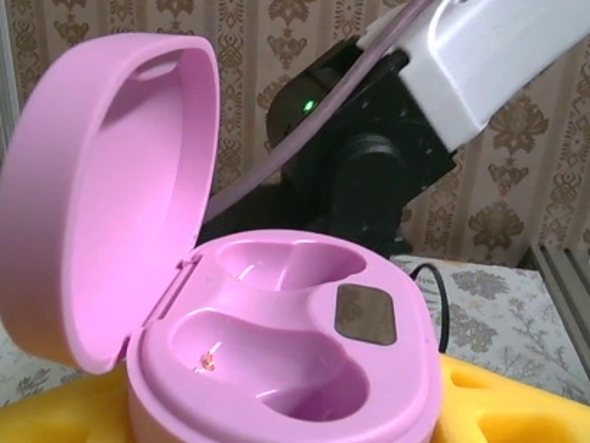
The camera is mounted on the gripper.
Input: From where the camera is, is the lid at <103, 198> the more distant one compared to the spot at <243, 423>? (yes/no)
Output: Yes
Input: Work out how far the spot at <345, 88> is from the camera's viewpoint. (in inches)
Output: 8.9 in
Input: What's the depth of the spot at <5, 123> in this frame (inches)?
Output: 29.6 in
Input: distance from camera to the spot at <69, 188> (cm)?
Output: 6.0 cm
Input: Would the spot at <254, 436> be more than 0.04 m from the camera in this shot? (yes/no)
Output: Yes
